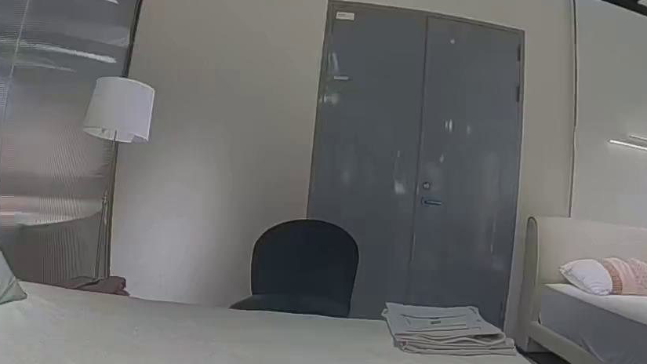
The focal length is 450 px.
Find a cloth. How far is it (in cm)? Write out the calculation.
Pixel: (420, 330)
Endpoints: (388, 327), (503, 332)
Size in pixels = √((503 − 388)² + (332 − 327)²) = 115 px
True size ≈ 29.8 cm
Depth = focal length × true size ÷ size in pixels = 450 × 29.8 ÷ 115 = 116.6 cm
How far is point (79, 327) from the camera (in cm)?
90.9
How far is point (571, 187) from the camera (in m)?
3.012
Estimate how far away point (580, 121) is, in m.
2.969
